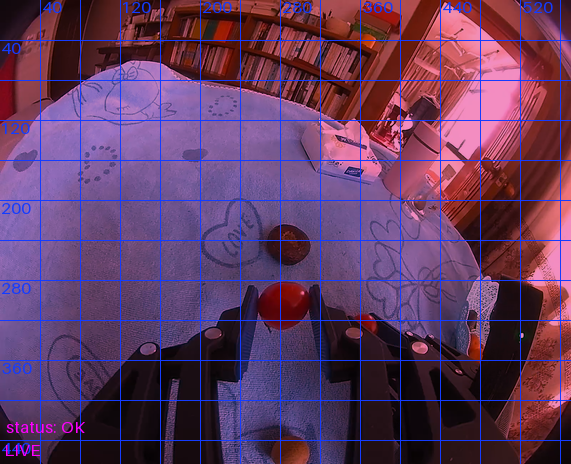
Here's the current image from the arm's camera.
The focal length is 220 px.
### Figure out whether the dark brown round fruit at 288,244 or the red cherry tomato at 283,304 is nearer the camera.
red cherry tomato

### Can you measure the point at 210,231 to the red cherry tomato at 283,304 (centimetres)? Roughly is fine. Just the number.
11

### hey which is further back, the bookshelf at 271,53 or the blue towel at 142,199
bookshelf

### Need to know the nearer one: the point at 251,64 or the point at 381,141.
point at 251,64

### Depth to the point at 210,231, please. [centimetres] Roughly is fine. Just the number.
19

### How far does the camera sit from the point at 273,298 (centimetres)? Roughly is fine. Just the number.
12

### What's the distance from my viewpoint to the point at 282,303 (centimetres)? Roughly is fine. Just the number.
11

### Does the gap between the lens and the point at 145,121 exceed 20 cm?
yes

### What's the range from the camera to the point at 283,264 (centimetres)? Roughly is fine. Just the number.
20

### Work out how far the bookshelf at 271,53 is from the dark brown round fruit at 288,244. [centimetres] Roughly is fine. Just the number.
140

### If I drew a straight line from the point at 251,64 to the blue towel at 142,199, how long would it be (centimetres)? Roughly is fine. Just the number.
142

